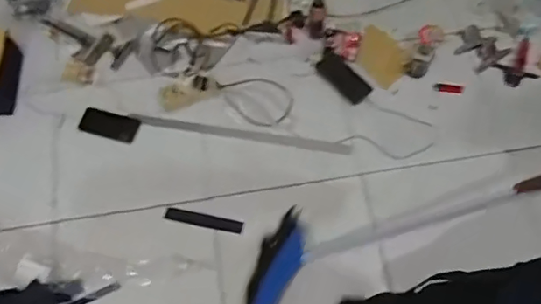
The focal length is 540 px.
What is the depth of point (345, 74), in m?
1.554
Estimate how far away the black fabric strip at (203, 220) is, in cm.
138.2
